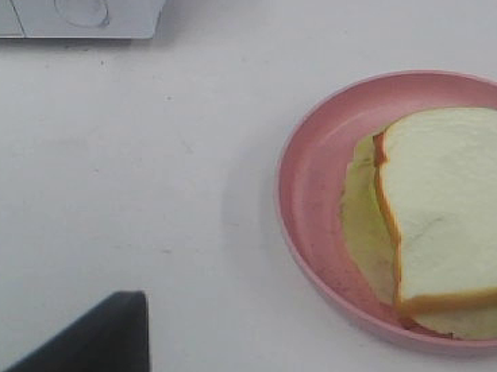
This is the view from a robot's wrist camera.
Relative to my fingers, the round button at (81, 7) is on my left.
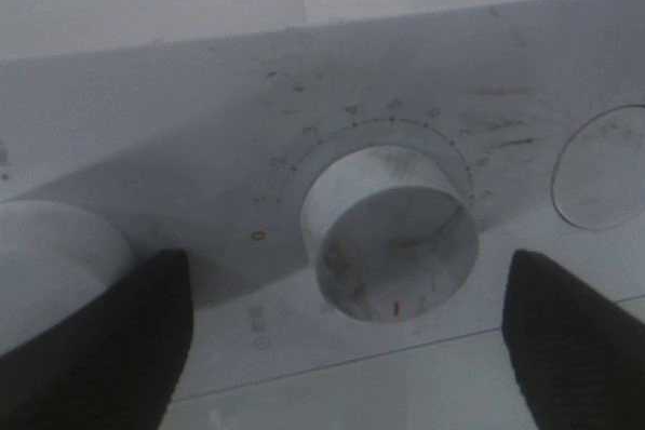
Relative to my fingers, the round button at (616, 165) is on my right.
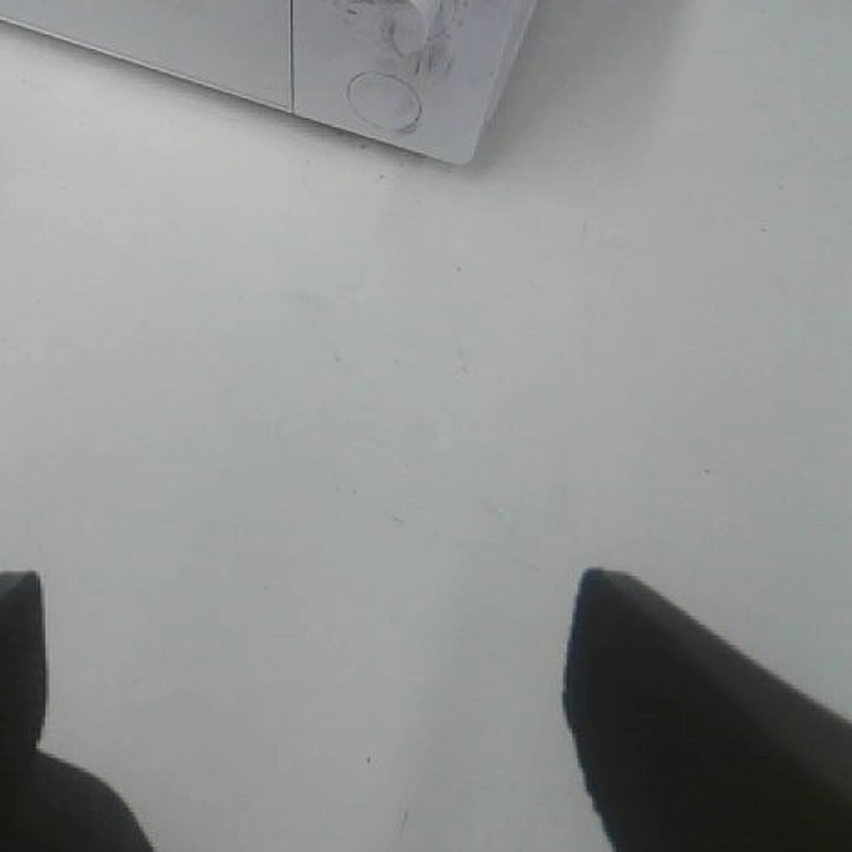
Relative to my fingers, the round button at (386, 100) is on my right.
